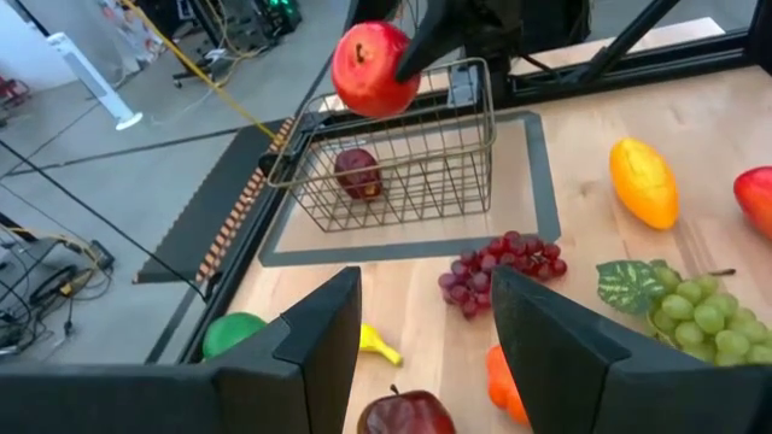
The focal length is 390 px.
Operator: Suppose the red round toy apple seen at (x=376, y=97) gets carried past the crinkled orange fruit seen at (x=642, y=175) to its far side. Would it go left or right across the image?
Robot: right
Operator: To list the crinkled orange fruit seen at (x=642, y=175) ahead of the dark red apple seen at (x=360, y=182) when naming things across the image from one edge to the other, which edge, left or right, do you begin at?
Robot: right
